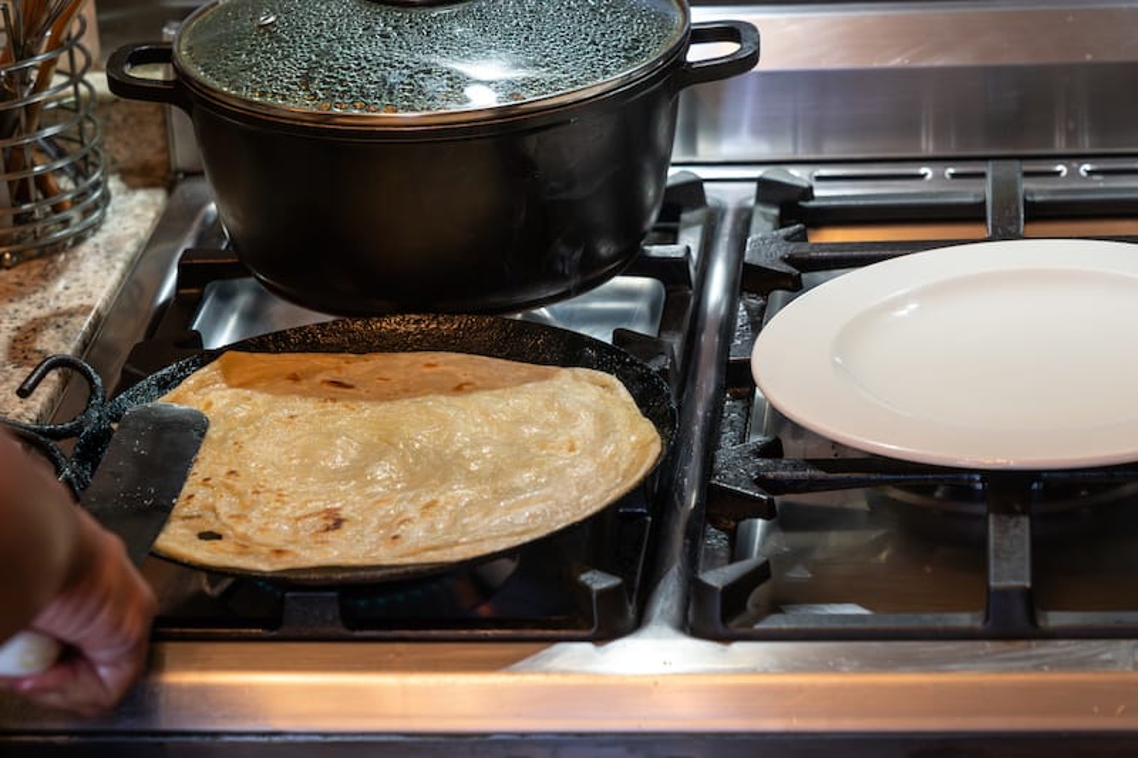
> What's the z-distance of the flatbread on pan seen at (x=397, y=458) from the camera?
Around 106.8 cm
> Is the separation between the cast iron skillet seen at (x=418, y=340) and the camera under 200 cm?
Yes
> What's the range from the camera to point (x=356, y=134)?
Around 108.9 cm
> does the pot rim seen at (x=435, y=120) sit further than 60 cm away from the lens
Yes
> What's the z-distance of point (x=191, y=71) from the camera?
Around 114.6 cm
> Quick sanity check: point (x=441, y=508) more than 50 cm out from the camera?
Yes
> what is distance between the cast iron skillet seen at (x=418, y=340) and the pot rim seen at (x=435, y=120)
Around 12.6 cm
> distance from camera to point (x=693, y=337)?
Around 119.8 cm
